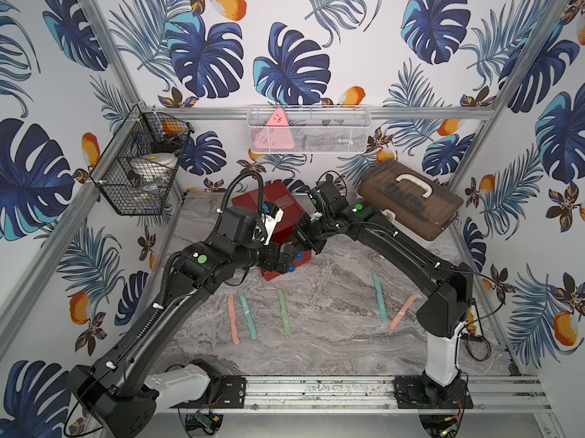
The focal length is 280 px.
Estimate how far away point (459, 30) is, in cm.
78.2
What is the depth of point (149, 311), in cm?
42.8
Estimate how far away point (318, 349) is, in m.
0.838
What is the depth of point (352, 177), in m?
1.216
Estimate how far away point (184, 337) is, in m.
0.859
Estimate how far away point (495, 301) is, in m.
0.968
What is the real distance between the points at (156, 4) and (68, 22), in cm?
21.2
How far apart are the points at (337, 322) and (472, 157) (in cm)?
80.8
